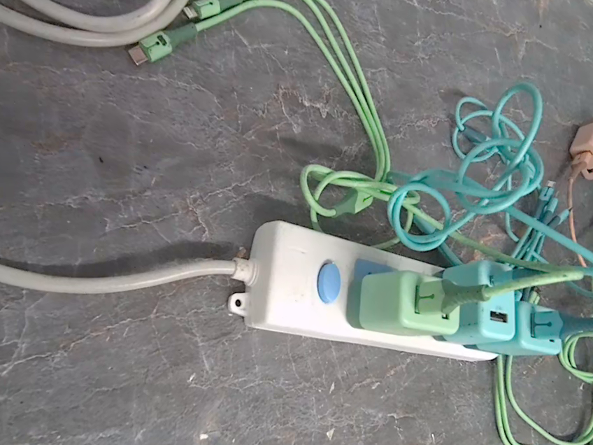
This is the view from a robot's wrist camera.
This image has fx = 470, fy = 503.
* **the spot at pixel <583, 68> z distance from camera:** 19.7 inches.
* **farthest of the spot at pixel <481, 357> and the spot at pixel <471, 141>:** The spot at pixel <471, 141>.
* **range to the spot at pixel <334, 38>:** 12.8 inches.
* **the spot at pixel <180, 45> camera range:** 10.5 inches.
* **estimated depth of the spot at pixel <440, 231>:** 10.4 inches.
